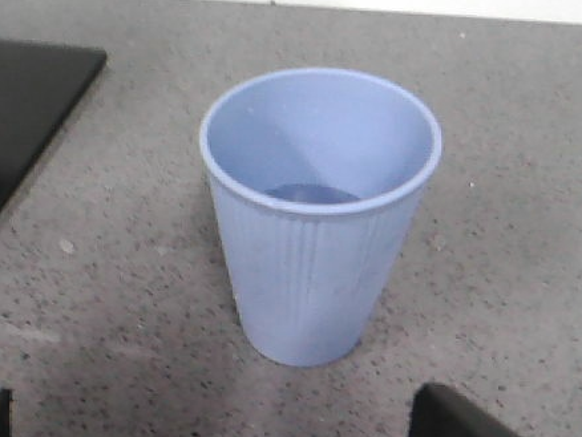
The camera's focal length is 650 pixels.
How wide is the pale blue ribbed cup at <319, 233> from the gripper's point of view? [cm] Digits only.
7.8
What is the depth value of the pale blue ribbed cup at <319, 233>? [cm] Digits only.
20.8
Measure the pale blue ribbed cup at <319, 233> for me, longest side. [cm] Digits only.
11.3
